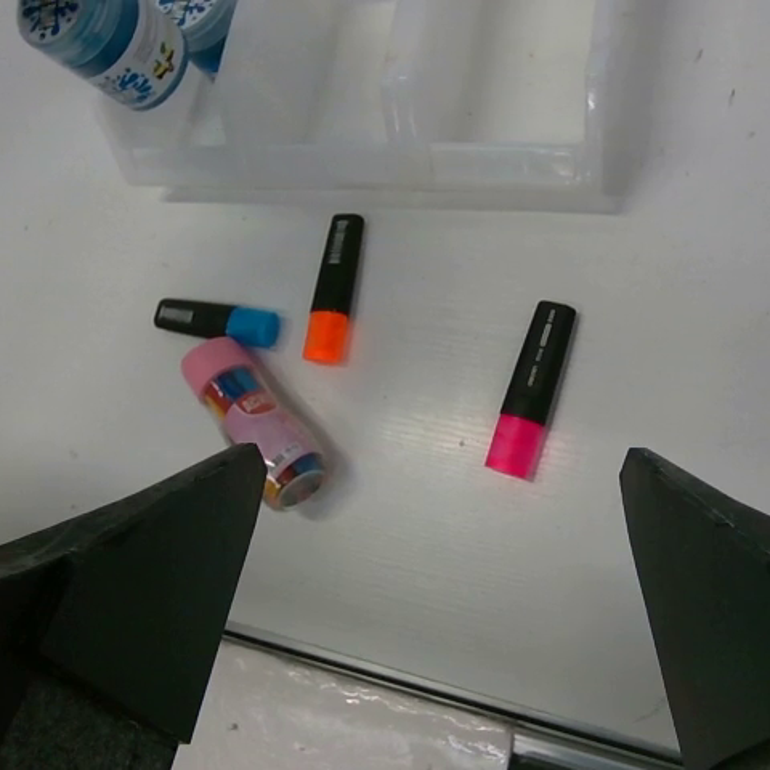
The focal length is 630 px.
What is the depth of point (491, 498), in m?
0.370
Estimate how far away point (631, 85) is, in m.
0.399
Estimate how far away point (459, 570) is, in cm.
36.7
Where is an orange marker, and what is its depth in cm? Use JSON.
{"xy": [332, 289], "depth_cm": 41.7}
